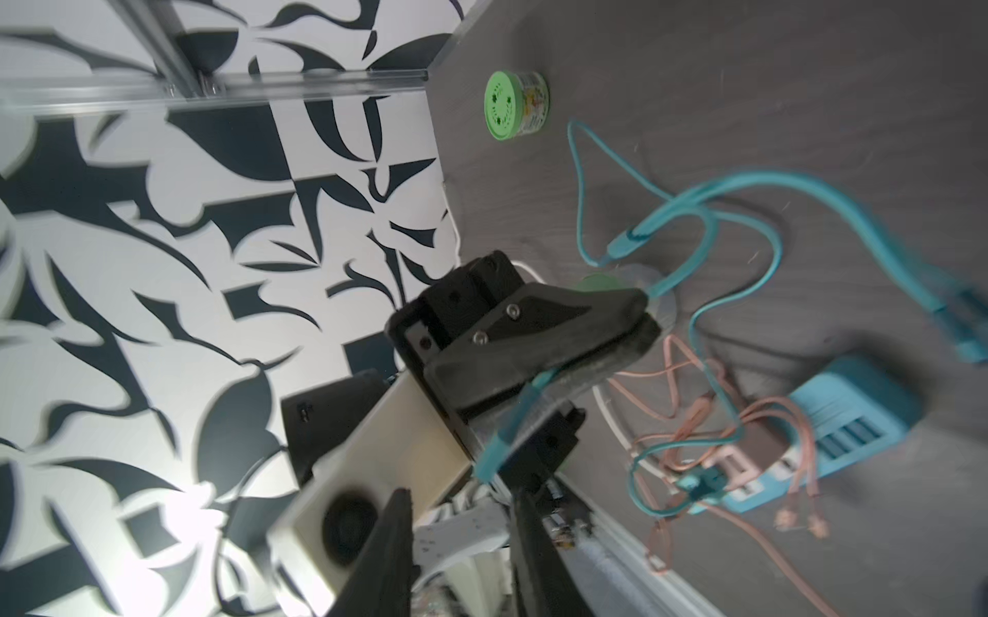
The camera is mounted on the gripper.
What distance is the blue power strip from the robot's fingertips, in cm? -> 27.3 cm
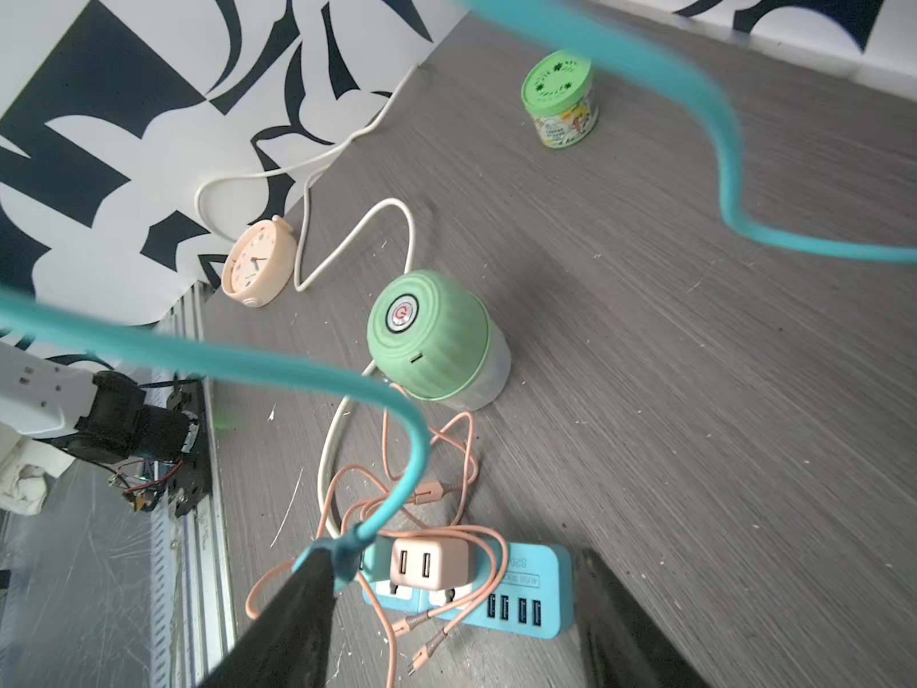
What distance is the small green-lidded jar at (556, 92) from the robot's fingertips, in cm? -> 39.1 cm
